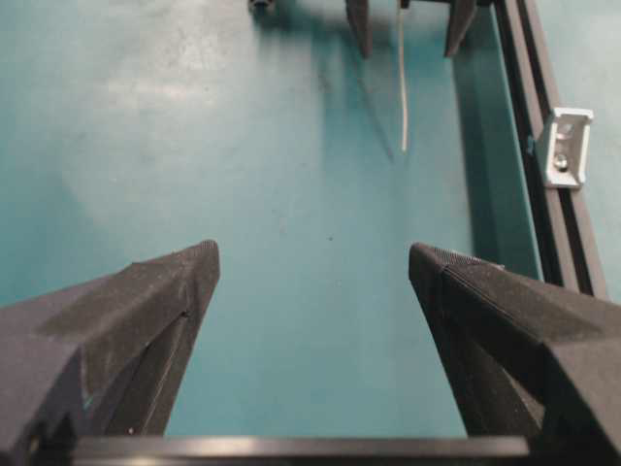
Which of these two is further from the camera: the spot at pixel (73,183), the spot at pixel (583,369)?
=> spot at pixel (73,183)
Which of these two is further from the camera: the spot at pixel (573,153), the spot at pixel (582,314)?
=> spot at pixel (573,153)
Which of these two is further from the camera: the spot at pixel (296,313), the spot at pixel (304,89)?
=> spot at pixel (304,89)
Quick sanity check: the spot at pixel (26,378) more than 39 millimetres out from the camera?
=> Yes
